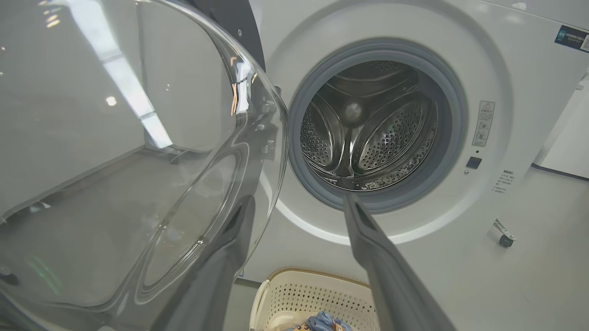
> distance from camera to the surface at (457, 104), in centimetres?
33.5 centimetres.
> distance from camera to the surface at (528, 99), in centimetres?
31.2 centimetres.
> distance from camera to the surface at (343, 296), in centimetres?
47.2 centimetres.
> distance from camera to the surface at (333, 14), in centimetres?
29.1 centimetres.
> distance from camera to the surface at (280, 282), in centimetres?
46.1 centimetres.
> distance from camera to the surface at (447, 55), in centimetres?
30.8 centimetres.
